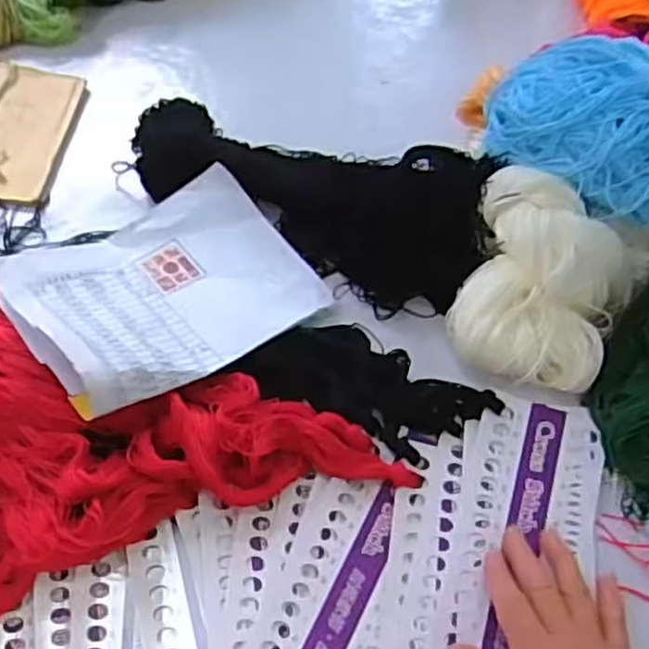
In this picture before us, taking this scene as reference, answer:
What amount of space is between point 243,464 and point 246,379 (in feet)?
0.20

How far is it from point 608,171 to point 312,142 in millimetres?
248

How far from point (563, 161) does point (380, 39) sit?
28.4 cm

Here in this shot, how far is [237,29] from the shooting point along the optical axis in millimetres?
726

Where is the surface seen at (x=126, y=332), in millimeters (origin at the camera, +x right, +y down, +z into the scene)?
(-135, 7, 467)

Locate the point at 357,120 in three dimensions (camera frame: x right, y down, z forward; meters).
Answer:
(0.026, -0.171, 0.652)

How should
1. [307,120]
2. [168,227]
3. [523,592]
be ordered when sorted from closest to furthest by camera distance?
1. [523,592]
2. [168,227]
3. [307,120]

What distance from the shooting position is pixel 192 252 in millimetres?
545

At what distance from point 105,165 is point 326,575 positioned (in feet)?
1.31

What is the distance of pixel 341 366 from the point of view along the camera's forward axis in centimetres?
49.2

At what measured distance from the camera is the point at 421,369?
0.51m

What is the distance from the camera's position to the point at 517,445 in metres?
0.48

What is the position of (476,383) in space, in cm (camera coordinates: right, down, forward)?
(10.6, 4.5, 50.4)

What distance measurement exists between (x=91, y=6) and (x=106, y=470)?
0.51 m

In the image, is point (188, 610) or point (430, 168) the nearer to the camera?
point (188, 610)

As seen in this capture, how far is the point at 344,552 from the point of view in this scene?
0.43 m

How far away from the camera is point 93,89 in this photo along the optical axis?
2.180 feet

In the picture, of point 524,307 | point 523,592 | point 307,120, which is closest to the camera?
point 523,592

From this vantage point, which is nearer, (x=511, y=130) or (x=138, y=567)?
(x=138, y=567)

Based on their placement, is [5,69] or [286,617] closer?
[286,617]

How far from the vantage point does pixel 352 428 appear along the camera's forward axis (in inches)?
18.35

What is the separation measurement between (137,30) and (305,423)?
456mm

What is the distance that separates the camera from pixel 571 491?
1.532 feet
